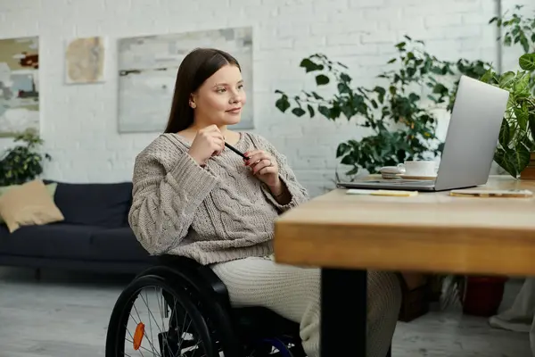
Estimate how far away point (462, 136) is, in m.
1.135
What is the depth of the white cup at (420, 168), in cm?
148.7
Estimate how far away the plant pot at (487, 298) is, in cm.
286.7
